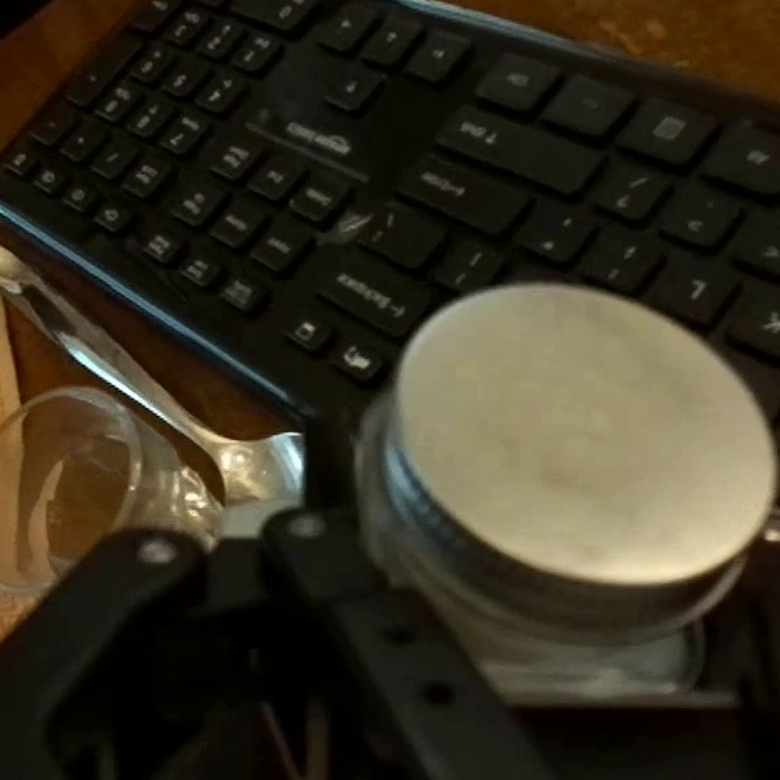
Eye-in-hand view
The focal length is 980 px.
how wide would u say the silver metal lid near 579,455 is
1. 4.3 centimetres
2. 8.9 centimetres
1. 4.3 centimetres
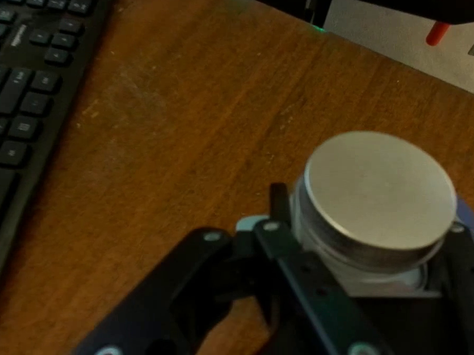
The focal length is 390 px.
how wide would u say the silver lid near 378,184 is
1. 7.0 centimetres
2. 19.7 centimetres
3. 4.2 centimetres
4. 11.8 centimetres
3. 4.2 centimetres
